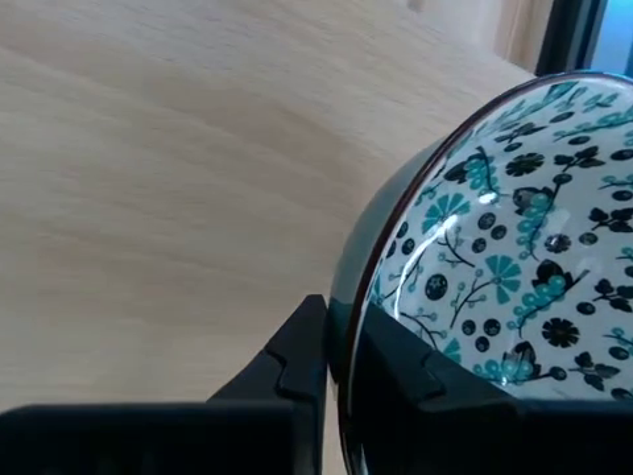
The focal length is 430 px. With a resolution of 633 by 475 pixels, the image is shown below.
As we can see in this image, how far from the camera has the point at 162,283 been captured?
0.137 m

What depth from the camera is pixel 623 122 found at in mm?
123

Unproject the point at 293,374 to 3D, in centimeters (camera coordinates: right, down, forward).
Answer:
(-0.4, 2.0, 6.4)

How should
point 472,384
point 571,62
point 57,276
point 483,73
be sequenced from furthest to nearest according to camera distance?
point 571,62 → point 483,73 → point 57,276 → point 472,384

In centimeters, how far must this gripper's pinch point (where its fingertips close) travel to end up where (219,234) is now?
5.4

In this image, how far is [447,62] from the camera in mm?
168

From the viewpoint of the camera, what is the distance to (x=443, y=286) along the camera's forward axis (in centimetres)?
14.7

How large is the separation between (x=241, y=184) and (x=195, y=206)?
1.7 cm

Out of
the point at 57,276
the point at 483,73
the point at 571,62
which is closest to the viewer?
the point at 57,276

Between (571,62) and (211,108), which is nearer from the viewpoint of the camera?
(211,108)

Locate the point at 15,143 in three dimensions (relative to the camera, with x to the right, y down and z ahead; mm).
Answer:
(-86, -27, 117)

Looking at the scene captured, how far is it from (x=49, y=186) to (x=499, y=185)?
140 millimetres

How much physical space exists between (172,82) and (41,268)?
0.225 feet

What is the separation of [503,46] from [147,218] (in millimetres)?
193

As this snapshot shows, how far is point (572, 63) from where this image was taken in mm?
228

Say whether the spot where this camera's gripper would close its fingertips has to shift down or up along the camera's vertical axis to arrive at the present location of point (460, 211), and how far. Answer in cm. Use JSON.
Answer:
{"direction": "up", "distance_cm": 2.7}

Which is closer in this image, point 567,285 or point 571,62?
point 567,285

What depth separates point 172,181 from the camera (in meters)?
0.134

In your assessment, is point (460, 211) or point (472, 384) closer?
point (472, 384)

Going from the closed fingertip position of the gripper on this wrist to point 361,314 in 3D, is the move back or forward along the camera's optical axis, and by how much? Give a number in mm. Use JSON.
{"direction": "back", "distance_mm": 27}

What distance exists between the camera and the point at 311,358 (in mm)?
70

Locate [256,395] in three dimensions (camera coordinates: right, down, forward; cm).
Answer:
(-0.8, 2.2, 5.8)

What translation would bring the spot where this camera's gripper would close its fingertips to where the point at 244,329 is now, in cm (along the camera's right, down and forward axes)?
(-3.1, 1.3, 3.9)

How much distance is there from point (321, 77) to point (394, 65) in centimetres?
3.1

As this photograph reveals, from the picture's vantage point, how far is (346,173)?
0.517 ft

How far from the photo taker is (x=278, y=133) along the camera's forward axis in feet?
0.478

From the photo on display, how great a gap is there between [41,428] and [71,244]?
106 mm
